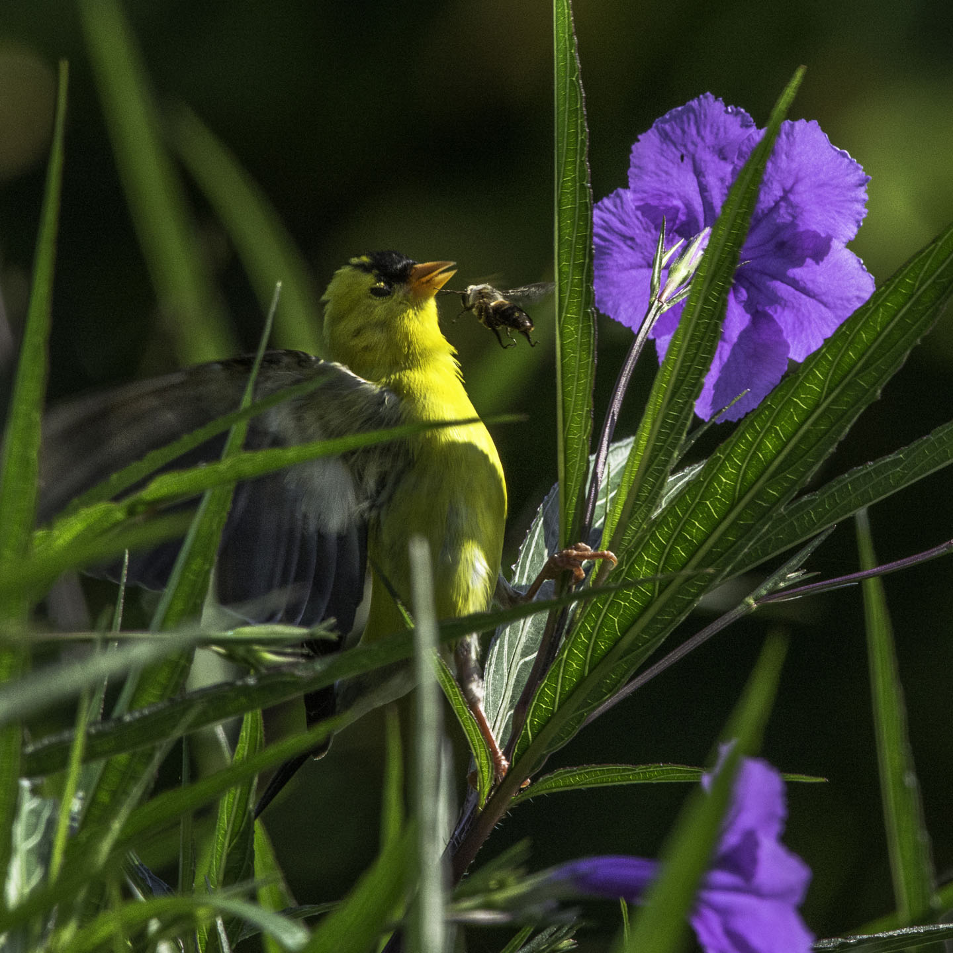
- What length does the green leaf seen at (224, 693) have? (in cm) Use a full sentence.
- From one end to the other, the green leaf seen at (224, 693) is roughly 11.0 centimeters.
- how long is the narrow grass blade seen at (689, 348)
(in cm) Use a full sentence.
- Tip to tip, the narrow grass blade seen at (689, 348) measures about 11.4 centimeters.
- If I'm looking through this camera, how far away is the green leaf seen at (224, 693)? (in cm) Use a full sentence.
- The distance from the camera to the green leaf seen at (224, 693) is 33.3 centimeters.
